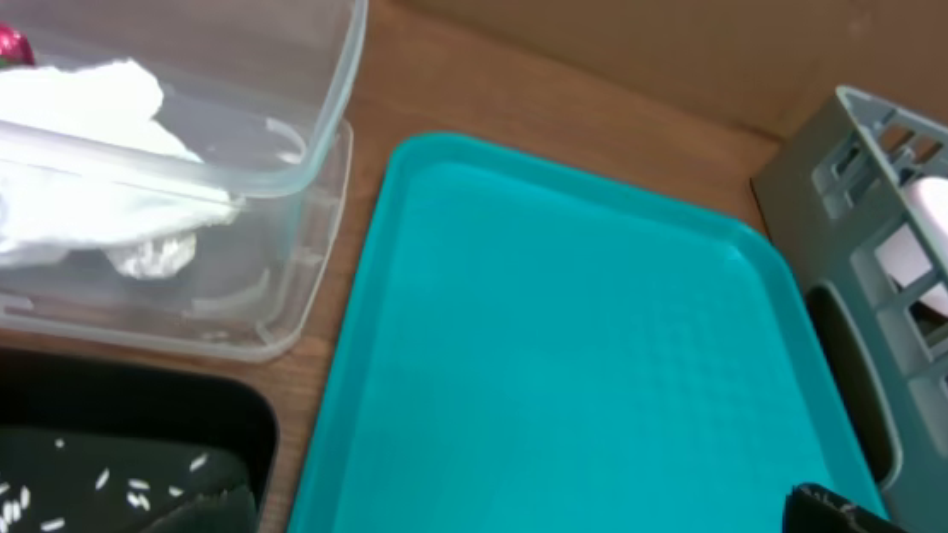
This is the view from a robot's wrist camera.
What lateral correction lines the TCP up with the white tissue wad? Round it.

left by 0.19 metres

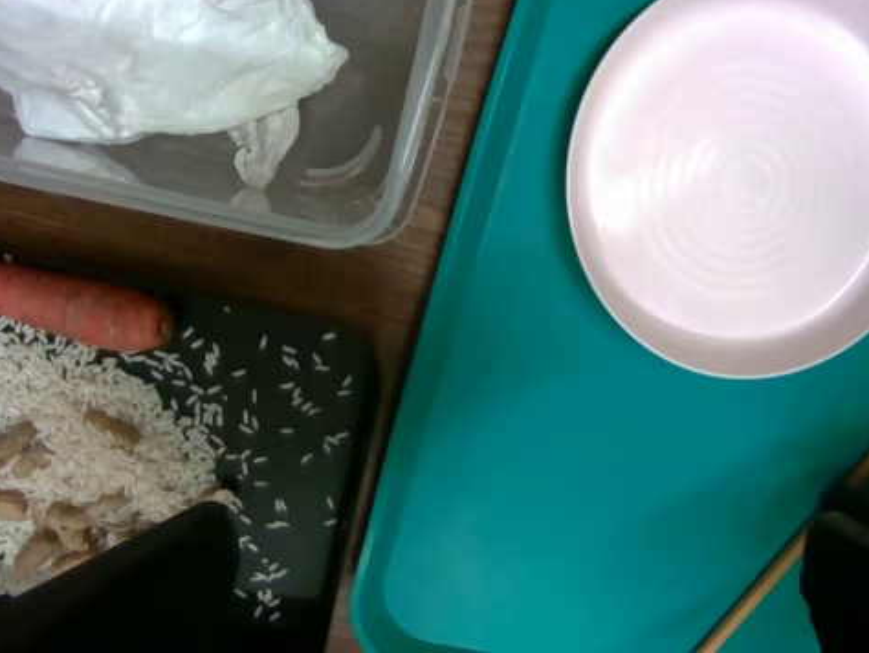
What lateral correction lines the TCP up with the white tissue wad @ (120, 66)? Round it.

left by 0.15 metres

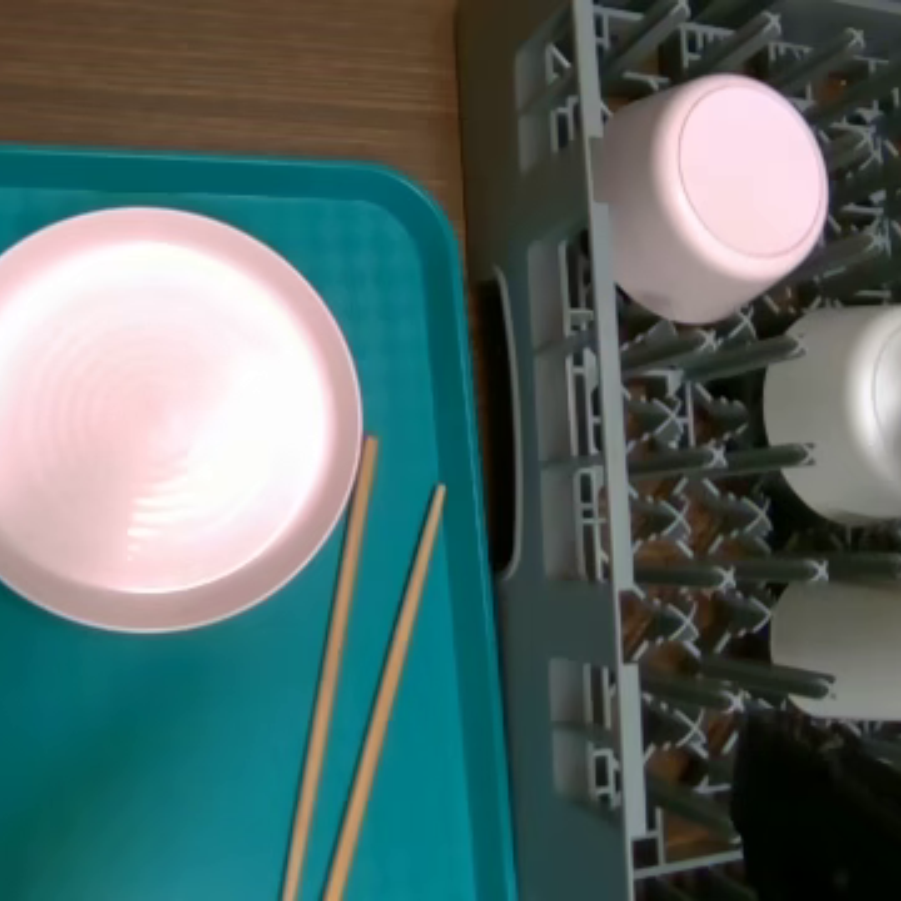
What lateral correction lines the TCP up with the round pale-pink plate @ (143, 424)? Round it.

left by 0.09 metres

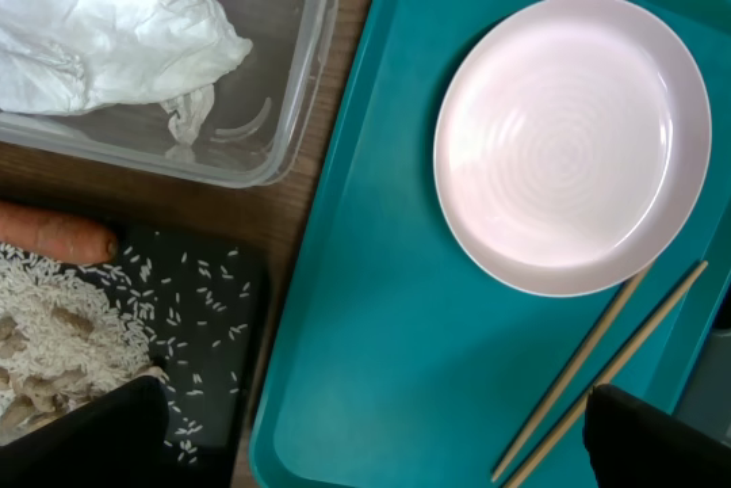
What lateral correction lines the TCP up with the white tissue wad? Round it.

left by 0.16 metres

